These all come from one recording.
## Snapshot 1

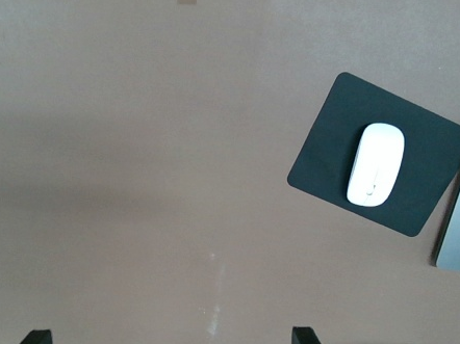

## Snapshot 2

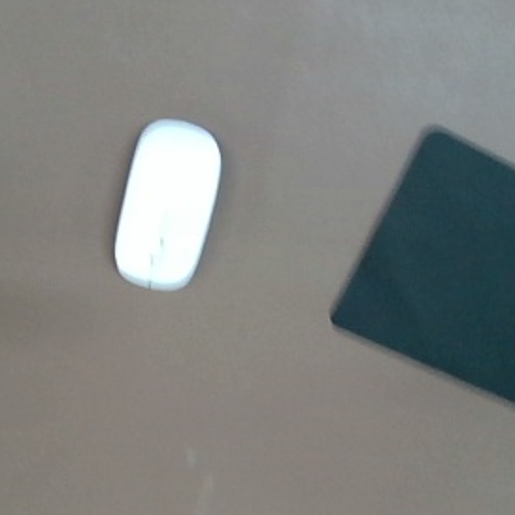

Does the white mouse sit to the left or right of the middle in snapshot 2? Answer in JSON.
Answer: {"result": "left"}
